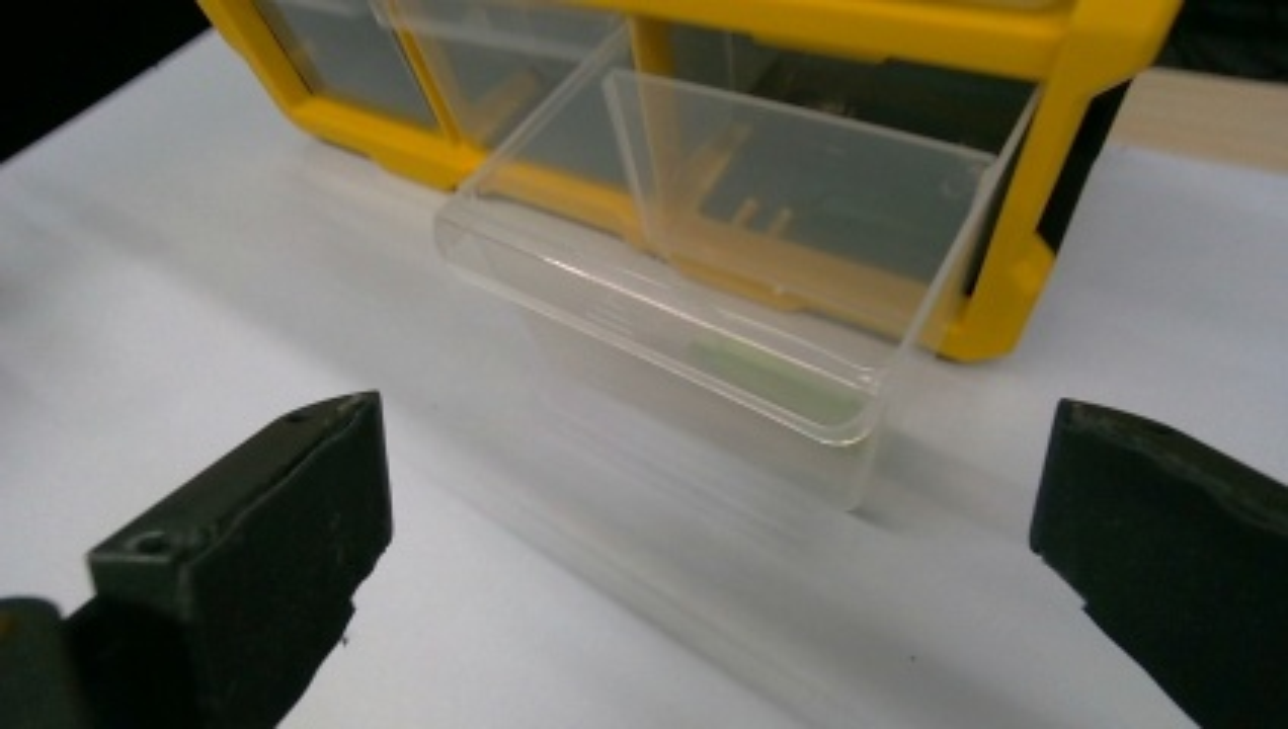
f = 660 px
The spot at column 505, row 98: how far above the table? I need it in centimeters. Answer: Its height is 5.8 cm.
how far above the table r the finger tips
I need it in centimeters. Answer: The tips are 11.2 cm up.
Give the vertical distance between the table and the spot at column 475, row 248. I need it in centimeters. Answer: Its height is 9.8 cm.
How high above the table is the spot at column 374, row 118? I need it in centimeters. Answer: It's 2.4 cm up.
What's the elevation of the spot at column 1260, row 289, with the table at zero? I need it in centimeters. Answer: Its height is 0.0 cm.
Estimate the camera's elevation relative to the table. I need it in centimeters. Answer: The camera is at 20.8 cm.
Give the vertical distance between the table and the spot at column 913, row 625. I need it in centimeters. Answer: It's 0.0 cm up.
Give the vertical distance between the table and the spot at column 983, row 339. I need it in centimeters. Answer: Its height is 2.0 cm.
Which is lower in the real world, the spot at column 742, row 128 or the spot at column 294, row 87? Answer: The spot at column 294, row 87 is lower.
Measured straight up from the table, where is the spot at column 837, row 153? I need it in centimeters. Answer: It's 8.9 cm up.
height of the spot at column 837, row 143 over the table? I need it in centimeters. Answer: It's 9.2 cm up.
